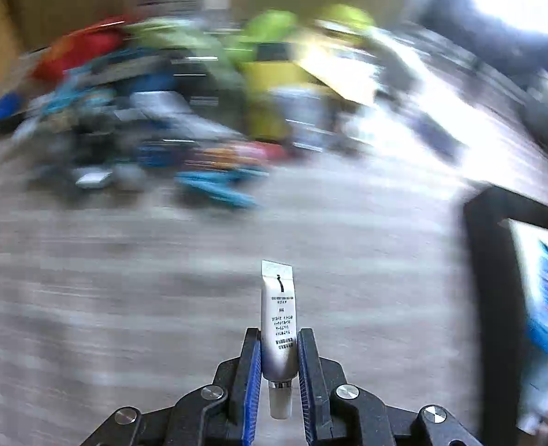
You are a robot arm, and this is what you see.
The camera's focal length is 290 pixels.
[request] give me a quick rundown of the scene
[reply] A dark gripper with two fingers is holding a slim white and silver tube with printed text over a greyish surface. A blurry pile of colorful items sits at the back, and part of a black-edged container shows on the right.
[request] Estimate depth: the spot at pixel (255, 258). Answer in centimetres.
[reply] 16.3 centimetres from the camera.
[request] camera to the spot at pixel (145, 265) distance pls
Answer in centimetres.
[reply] I'd say 14.9 centimetres.
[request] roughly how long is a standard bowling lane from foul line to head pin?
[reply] 60 feet, about 18.3 m.
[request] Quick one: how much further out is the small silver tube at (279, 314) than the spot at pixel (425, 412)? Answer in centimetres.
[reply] Looks like 5.2 centimetres.
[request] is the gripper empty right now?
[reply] No, it's holding a slim white and silver tube.
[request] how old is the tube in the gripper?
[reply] Can't tell from the photo.
